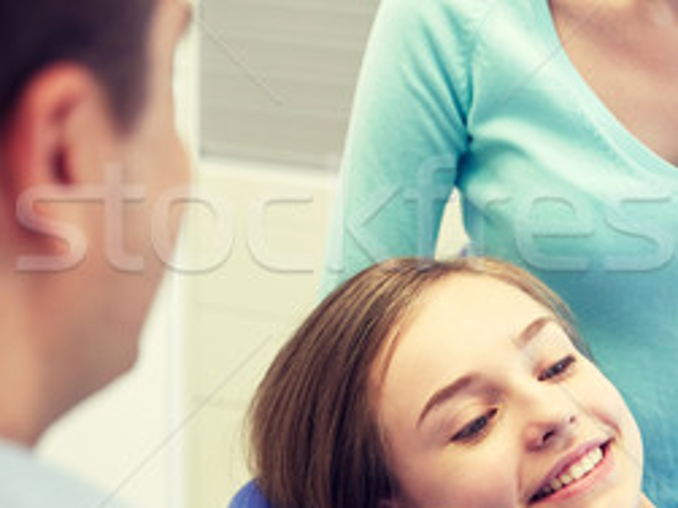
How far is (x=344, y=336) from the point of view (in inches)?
40.4

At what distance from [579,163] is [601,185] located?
0.02 m

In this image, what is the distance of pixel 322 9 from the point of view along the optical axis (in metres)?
1.67

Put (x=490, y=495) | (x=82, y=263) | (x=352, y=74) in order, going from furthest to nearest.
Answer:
(x=352, y=74) > (x=490, y=495) > (x=82, y=263)

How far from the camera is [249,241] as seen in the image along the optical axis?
1.82 metres

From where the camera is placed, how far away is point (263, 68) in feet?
5.64

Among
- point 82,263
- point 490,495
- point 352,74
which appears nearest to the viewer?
point 82,263

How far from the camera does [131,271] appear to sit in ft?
1.72

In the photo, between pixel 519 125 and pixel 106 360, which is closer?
pixel 106 360

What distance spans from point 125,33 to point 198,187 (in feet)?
4.20

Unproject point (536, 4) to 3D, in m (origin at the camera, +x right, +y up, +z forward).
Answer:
(0.14, 0.18, 1.10)

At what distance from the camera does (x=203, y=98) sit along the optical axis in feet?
5.79

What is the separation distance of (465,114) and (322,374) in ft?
0.76

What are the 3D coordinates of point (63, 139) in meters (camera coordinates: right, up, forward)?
(-0.08, 0.03, 0.46)

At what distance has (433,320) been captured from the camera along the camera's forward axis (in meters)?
0.99

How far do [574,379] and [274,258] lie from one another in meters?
0.89

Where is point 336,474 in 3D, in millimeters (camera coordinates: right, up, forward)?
(-2, -142, 996)

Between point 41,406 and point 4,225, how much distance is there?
8 centimetres

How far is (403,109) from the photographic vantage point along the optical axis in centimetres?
109

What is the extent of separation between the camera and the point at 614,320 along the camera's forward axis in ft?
3.62

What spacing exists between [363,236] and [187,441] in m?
0.88

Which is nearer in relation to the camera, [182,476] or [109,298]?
[109,298]

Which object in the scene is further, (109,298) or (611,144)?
(611,144)
